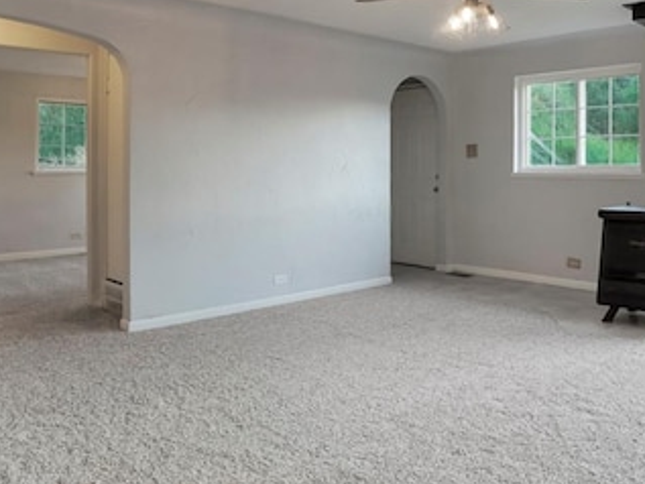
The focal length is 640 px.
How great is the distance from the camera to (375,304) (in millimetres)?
5516

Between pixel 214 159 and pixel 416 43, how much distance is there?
2405 millimetres

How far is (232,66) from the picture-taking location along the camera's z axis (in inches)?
206

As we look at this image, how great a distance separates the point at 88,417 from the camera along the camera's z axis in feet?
10.9

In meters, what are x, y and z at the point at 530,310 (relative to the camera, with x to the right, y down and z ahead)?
(1.68, 0.56, 5.08)

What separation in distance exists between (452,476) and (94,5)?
3842mm

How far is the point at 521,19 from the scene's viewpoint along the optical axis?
508 cm

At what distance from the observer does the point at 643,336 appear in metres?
4.18

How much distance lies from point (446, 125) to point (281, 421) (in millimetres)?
4527

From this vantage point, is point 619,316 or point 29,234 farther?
point 29,234

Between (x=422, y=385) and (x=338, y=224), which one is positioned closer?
(x=422, y=385)

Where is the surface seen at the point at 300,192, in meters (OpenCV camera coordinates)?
(-0.17, -0.44, 5.71)

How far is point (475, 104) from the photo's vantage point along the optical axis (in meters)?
6.60

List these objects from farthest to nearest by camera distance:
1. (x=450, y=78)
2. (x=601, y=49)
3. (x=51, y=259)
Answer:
1. (x=51, y=259)
2. (x=450, y=78)
3. (x=601, y=49)

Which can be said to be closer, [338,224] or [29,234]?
[338,224]

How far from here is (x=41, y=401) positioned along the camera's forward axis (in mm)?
3596

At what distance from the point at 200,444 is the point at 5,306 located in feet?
12.0

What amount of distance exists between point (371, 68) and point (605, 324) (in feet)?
10.4

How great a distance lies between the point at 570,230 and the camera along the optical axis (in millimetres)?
5854

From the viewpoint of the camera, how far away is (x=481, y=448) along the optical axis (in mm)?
2688

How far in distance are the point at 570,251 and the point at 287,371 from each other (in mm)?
3296

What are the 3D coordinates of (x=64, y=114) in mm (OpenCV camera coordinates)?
(-3314, -1717, 9127)

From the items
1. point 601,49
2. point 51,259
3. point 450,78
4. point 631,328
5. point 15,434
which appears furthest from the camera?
point 51,259
